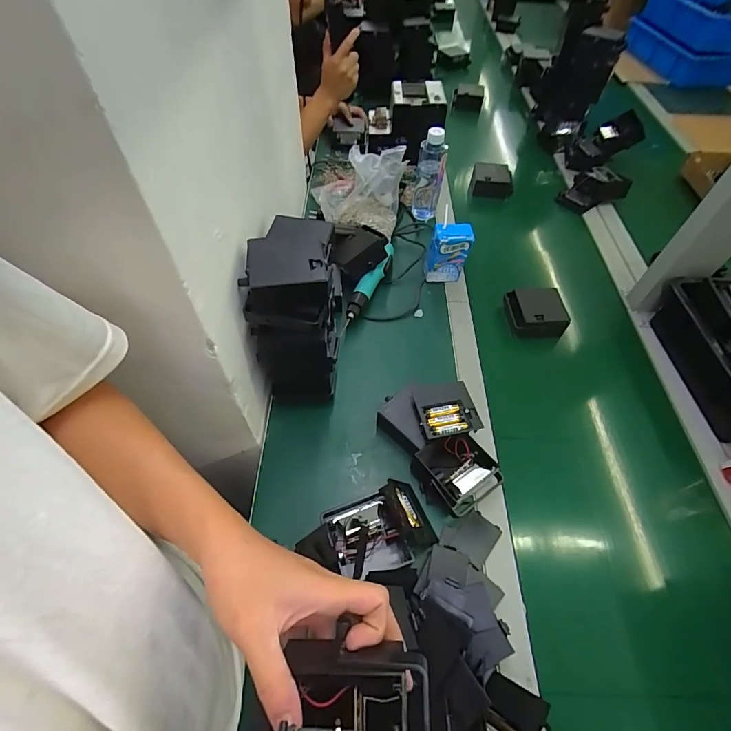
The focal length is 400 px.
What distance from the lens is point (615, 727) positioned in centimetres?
65.6

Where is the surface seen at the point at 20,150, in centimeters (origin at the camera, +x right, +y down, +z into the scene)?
(-19.9, -12.4, 23.3)

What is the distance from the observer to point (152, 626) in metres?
0.266

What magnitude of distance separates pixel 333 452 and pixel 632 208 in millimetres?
1237

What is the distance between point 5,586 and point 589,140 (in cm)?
137.5

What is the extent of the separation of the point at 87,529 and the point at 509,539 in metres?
0.468

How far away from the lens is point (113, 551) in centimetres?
25.0

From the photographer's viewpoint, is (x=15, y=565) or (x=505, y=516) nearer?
(x=15, y=565)

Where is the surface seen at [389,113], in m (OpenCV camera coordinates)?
(0.063, -0.647, 1.033)

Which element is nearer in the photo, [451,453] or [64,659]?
[64,659]

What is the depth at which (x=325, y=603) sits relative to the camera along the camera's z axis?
25.3 cm

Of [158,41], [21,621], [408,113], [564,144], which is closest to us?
[21,621]

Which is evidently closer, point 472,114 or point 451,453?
point 451,453

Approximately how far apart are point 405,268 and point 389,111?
50.0 cm

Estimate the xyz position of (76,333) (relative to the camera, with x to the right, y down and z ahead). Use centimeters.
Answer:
(-19.9, -2.2, 27.7)

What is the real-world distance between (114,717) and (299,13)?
1237 millimetres

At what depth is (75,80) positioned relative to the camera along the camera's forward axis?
0.212m

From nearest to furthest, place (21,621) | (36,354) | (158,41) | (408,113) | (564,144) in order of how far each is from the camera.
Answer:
1. (21,621)
2. (36,354)
3. (158,41)
4. (408,113)
5. (564,144)

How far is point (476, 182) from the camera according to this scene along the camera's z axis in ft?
3.227

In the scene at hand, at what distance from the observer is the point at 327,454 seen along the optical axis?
585 mm

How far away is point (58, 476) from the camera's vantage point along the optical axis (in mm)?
223

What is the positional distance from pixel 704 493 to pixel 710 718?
1.080 feet

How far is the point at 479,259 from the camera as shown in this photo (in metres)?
1.014
